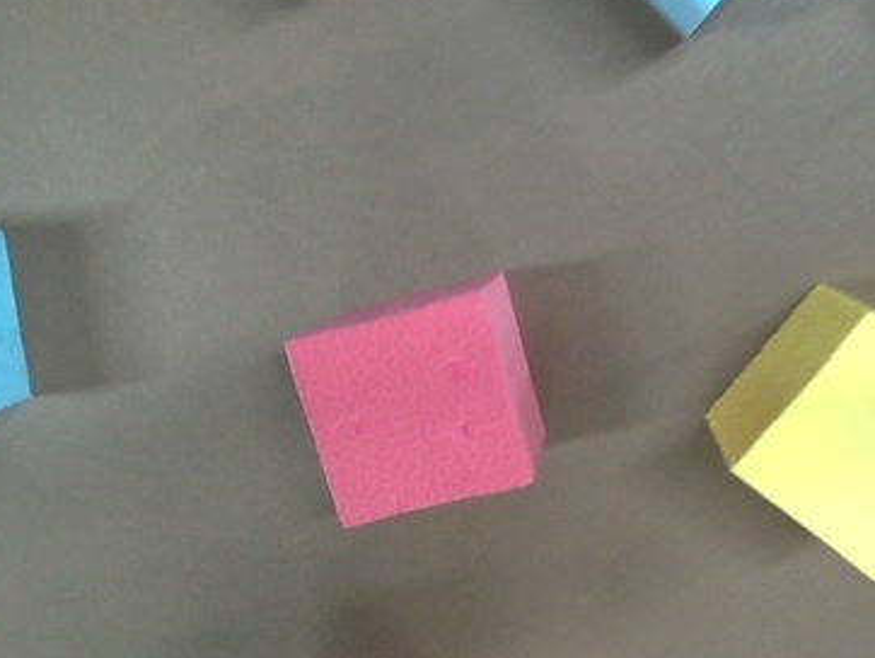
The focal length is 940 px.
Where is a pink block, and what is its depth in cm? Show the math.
Position in the image: (416, 383)
Endpoints: (393, 304), (446, 502)
Span in pixels = √((446 − 393)² + (502 − 304)²) = 205 px
Physical span ≈ 6.0 cm
Depth = focal length × physical span / span in pixels = 940 × 6.0 / 205 = 27.5 cm
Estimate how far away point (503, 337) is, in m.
0.29
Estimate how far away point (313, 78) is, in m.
0.31
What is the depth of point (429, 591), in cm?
34.7
